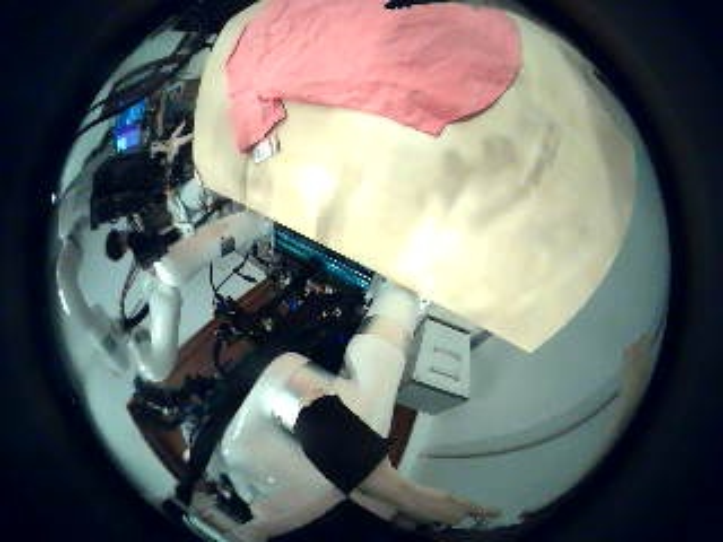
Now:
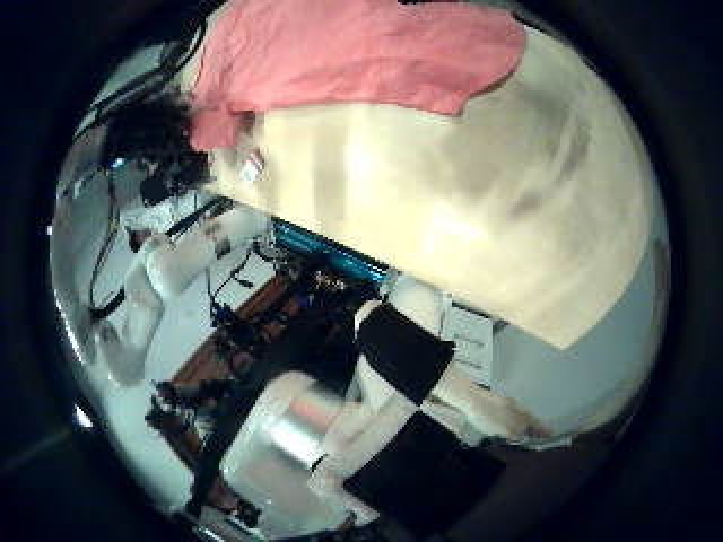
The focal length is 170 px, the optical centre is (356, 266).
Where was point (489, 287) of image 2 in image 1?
[455, 292]
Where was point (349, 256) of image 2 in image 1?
[339, 263]
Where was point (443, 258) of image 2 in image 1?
[418, 267]
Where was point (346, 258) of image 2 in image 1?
[337, 265]
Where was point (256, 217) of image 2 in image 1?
[260, 222]
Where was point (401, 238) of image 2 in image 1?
[385, 249]
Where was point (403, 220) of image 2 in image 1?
[388, 235]
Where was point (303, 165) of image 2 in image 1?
[312, 184]
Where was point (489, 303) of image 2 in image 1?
[456, 306]
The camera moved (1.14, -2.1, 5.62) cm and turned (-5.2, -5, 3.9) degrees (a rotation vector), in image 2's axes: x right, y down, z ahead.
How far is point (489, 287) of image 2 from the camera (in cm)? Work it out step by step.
In image 1: (455, 292)
Lens distortion: too large to triangulate
Depth by eye ≈ 20.6 cm
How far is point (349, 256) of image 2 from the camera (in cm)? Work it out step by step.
In image 1: (339, 263)
Lens distortion: small
With the camera's turn undone = (339, 263) rotated by (5.2, 5, -3.9) degrees = (353, 248)
Disparity in y = 248 - 256 = -8 px, too small to triangulate
Depth by eye ≈ 37.4 cm
